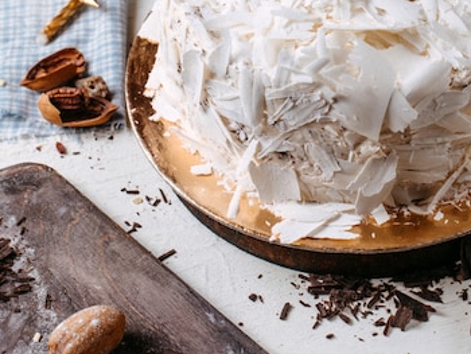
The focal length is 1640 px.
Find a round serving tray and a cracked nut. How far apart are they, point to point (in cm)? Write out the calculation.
Round serving tray: pixel (369, 236), depth ~ 74.2 cm
Cracked nut: pixel (74, 108), depth ~ 85.2 cm
Offset across the image ~ 16.0 cm
Depth offset = 85.2 - 74.2 = 11.0 cm
Distance = sqrt(offset across the image**2 + depth offset**2) = sqrt(16.0**2 + 11.0**2) = 19.4 cm
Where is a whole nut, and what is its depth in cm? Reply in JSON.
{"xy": [86, 337], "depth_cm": 72.7}
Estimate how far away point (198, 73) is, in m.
0.742
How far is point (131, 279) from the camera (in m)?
0.772
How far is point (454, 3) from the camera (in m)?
0.731
